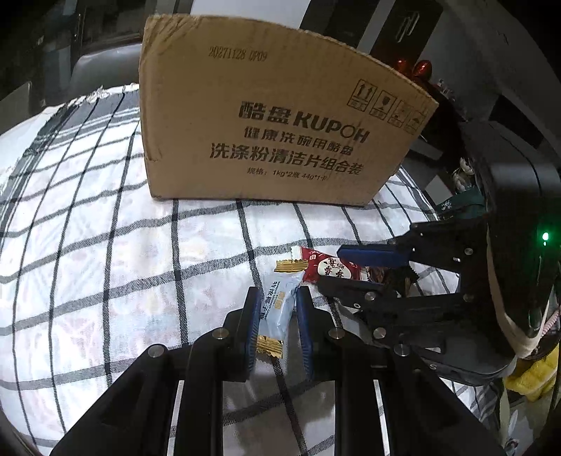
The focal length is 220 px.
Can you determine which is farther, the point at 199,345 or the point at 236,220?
the point at 236,220

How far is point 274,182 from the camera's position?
183mm

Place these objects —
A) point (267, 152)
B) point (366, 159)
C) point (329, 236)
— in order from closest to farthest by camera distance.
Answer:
point (267, 152) → point (366, 159) → point (329, 236)

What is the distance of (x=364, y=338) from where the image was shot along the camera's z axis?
15.3 cm

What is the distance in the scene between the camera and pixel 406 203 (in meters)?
0.292

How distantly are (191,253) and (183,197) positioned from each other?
54 millimetres

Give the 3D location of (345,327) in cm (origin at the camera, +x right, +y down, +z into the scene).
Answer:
(5.4, 7.0, 15.6)

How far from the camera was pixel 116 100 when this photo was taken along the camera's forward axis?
0.264m

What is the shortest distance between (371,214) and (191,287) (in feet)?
0.702

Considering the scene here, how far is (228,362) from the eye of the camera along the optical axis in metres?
0.071

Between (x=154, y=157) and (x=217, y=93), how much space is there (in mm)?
66

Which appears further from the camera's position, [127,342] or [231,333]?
[127,342]

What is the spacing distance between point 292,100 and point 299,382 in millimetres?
187

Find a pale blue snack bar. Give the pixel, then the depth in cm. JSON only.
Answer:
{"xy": [277, 309], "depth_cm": 12.5}

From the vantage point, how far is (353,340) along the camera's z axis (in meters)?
0.075

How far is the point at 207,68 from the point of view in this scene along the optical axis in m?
0.089

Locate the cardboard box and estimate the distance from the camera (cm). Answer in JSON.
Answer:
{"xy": [274, 133], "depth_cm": 14.0}

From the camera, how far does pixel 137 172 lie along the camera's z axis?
183 mm

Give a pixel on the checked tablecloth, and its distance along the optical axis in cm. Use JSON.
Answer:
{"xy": [105, 246], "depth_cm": 13.3}

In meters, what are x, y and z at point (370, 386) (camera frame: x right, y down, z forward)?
(0.029, 0.046, 0.051)
